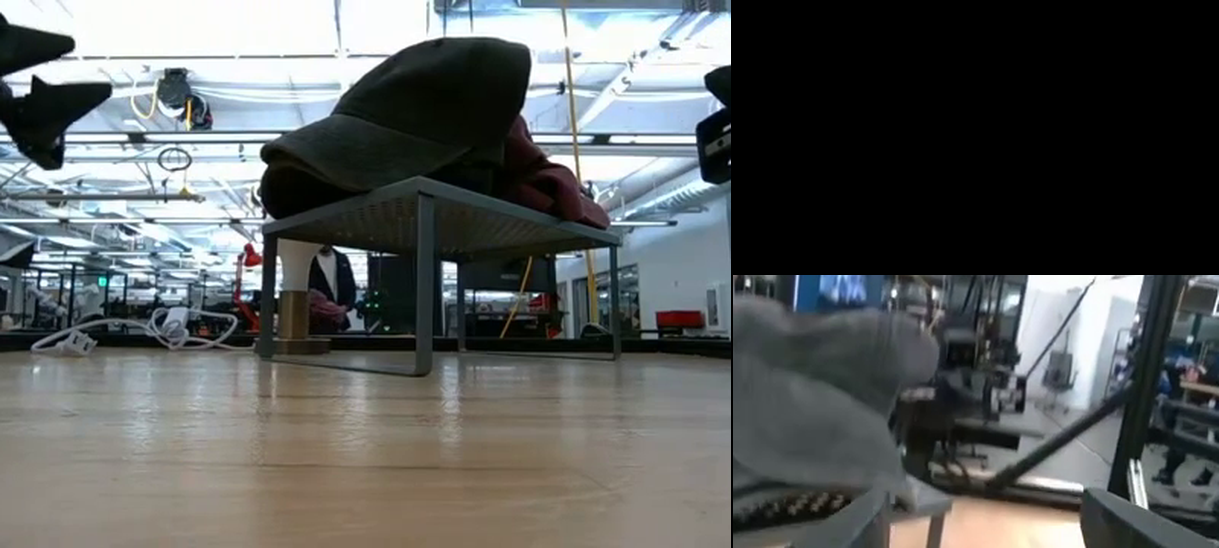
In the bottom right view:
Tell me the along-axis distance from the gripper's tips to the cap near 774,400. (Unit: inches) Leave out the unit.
6.0
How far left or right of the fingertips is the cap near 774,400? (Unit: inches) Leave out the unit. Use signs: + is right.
-4.3
